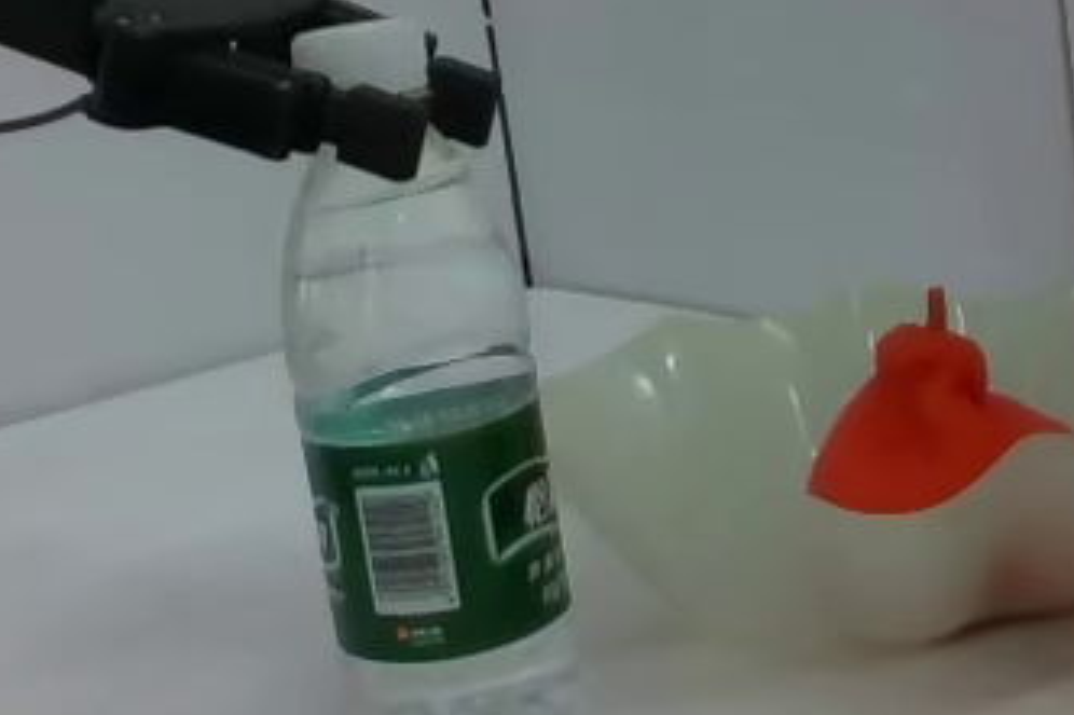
Which is the smaller physical object here, the bottle or the barcode?
Answer: the barcode
When the bottle is moved to the barcode, is the motion up or down in the image?
Answer: down
